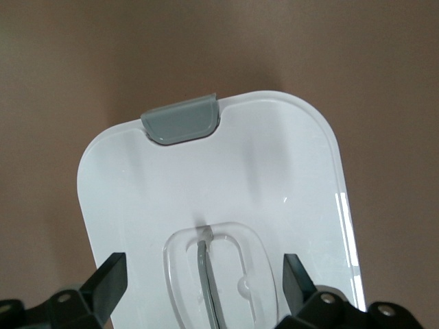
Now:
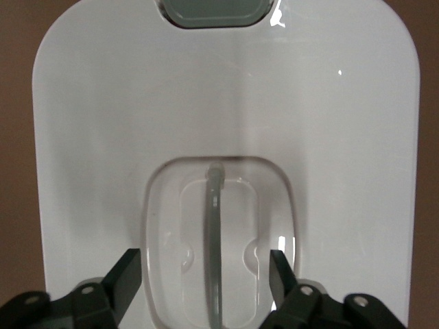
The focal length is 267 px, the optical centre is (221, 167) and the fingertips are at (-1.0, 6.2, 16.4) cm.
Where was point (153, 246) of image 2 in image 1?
[176, 289]
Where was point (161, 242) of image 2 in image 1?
[181, 286]
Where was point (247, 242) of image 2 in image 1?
[238, 278]
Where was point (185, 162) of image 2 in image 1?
[186, 230]
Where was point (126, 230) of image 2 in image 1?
[156, 283]
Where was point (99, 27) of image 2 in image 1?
[111, 155]
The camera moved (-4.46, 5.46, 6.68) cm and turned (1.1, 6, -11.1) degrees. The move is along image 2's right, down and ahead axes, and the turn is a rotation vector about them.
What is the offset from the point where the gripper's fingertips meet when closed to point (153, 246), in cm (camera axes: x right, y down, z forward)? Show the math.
Match in image 1: (176, 289)
Lens distortion: small
Corrected for the turn = (176, 289) rotated by (-1.1, -6, 11.1) degrees = (122, 285)
Disparity in y = 285 - 246 = 39 px
Pixels from centre = 285 - 167 = 118 px
Depth = (focal length * move down - pixels from centre * move ahead) / disparity = (267 * 5.46 - 118 * 6.68) / 39 = (1457.82 - 788.24) / 39 = 669.58 / 39 = 17.2 cm
Right of the camera = (x - centre x) * depth / focal length = (153 - 221) * 17.2 / 267 = -4.4 cm
Down from the camera = (y - centre y) * depth / focal length = (246 - 167) * 17.2 / 267 = 5.1 cm
From the fingertips = (right, down, depth) - fingertips = (-4.4, 5.1, 17.2) - (-1.0, 6.2, 16.4) = (-3.4, -1.1, 0.8) cm
Would the fingertips close on that exact spot? maybe
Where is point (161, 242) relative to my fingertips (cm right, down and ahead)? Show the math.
Match in image 1: (181, 286)
Lens distortion: small
Corrected for the turn = (181, 286) rotated by (-1.1, -6, 11.1) degrees = (128, 282)
Disparity in y = 282 - 242 = 40 px
Pixels from centre = 282 - 167 = 115 px
Depth = (focal length * move down - pixels from centre * move ahead) / disparity = (267 * 5.46 - 115 * 6.68) / 40 = (1457.82 - 768.2) / 40 = 689.62 / 40 = 17.2 cm
Right of the camera = (x - centre x) * depth / focal length = (161 - 221) * 17.2 / 267 = -3.9 cm
Down from the camera = (y - centre y) * depth / focal length = (242 - 167) * 17.2 / 267 = 4.8 cm
From the fingertips = (right, down, depth) - fingertips = (-3.9, 4.8, 17.2) - (-1.0, 6.2, 16.4) = (-2.9, -1.4, 0.8) cm
Would the fingertips close on that exact spot? maybe
